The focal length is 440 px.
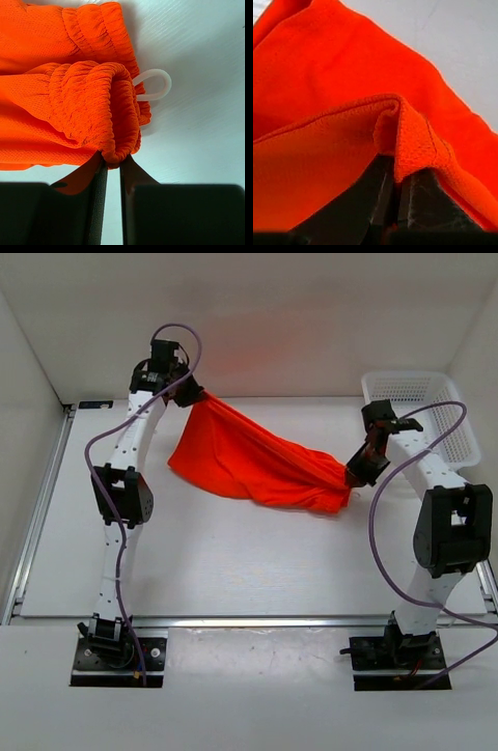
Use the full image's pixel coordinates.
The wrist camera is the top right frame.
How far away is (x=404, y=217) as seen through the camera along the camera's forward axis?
8.8cm

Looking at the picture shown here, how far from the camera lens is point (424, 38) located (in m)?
0.331

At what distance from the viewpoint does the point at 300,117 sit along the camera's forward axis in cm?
28.9

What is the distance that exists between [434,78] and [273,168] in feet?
0.544

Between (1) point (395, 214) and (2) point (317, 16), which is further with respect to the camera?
(2) point (317, 16)

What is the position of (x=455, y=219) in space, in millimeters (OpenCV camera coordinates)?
(16, 19, 86)

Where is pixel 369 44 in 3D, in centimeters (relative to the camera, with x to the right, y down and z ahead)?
(-0.3, -5.4, 30.7)

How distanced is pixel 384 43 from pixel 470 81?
0.290ft

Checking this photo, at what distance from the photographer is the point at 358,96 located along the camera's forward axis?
1.017 feet

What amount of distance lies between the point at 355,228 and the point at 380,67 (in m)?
0.238

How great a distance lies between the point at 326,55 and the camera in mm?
295

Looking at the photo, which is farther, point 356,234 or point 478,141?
point 478,141

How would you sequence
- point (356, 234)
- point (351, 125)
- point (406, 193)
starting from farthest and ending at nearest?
point (351, 125) > point (406, 193) > point (356, 234)

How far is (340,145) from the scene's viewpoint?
196 mm

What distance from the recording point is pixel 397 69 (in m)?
0.320

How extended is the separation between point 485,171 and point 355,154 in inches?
8.20

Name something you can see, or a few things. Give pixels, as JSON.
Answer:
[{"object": "cloth", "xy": [338, 106]}]

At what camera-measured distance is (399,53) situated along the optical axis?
0.319 meters
